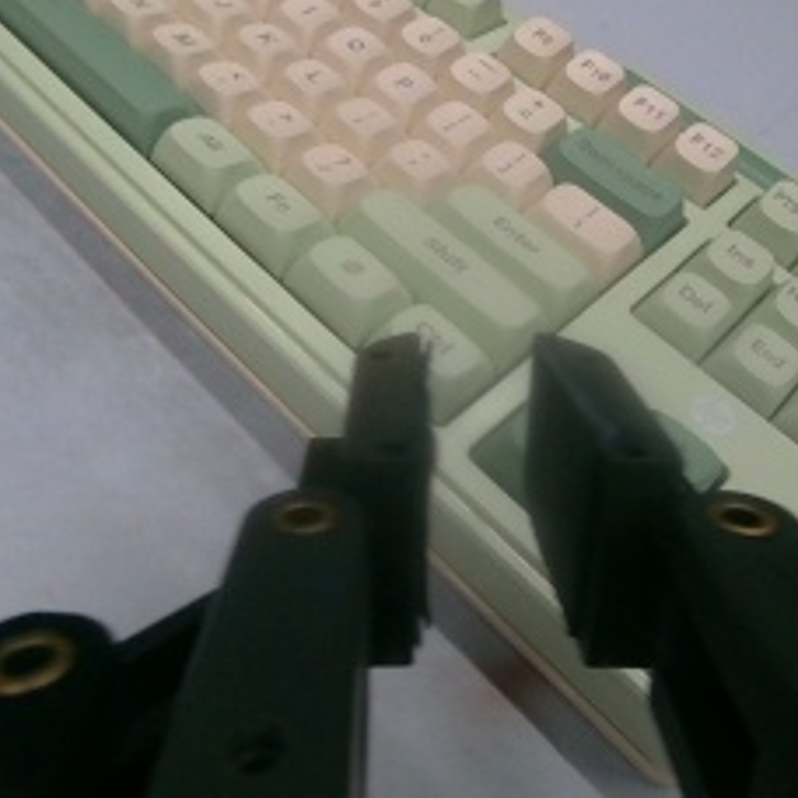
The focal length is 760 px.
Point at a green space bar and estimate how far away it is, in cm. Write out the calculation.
Location: (89, 54)
Endpoints: (47, 61), (90, 15)
Span in pixels = √((90 − 47)² + (61 − 15)²) = 63 px
True span ≈ 1.6 cm
Depth = focal length × true span / span in pixels = 760 × 1.6 / 63 = 19.3 cm
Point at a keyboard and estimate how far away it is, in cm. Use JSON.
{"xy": [372, 162], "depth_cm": 18.3}
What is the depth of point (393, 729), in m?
0.134
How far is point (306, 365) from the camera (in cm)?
15.2
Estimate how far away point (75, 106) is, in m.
0.180
